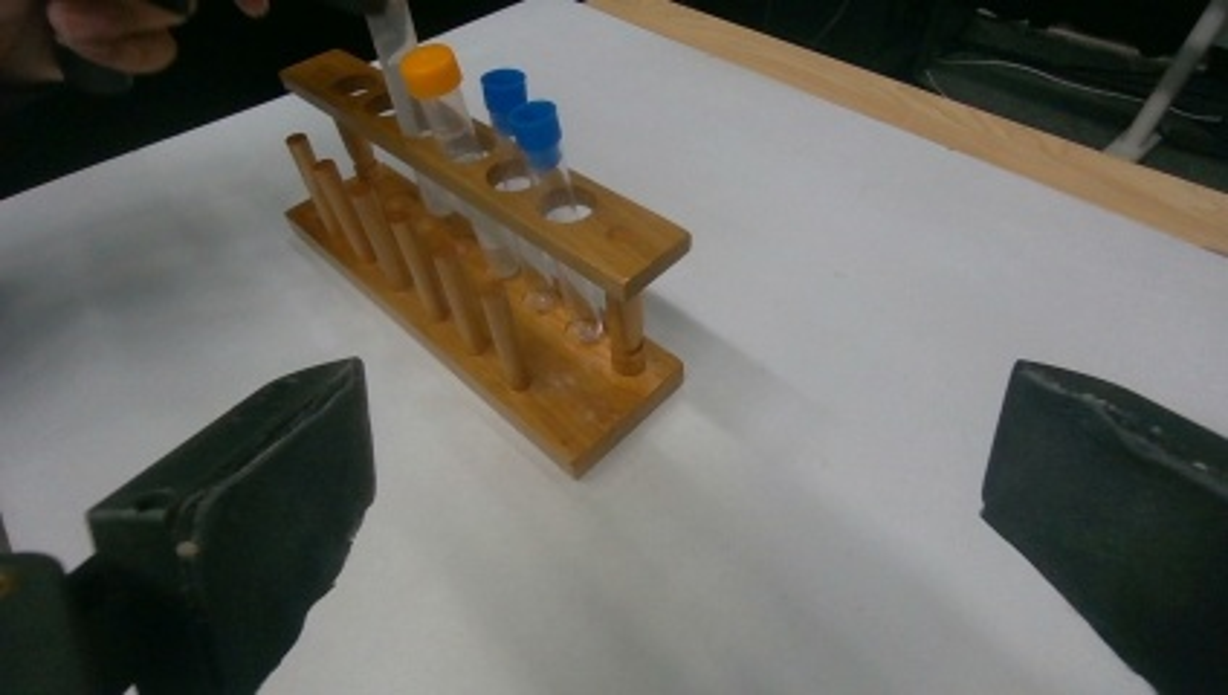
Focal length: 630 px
Which side of centre would the orange cap at (427, 65) appear on in a copy of this photo wrongly mirrored left-to-right once, right or left?
=> Right.
After the wrist spins the camera 360 degrees about its viewing axis, where does the orange cap at (427, 65) appear, left or right?
=> Left.
